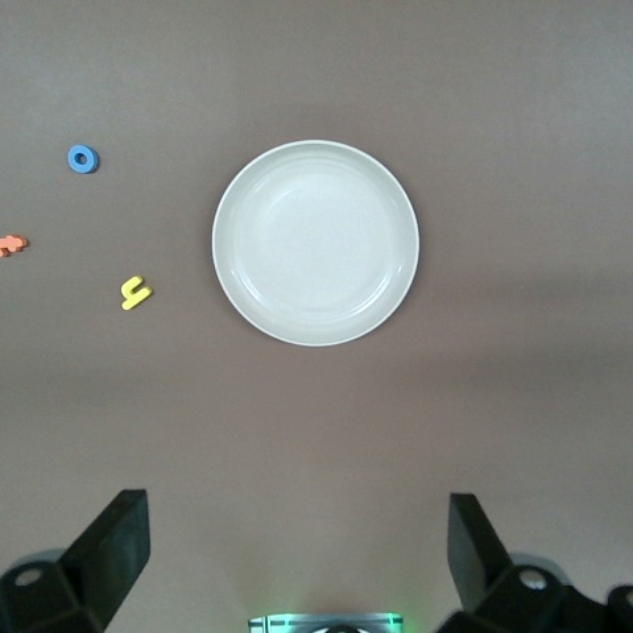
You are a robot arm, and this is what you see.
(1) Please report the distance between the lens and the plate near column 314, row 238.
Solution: 0.507 metres
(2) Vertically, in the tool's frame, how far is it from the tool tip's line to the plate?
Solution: Up by 0.099 metres
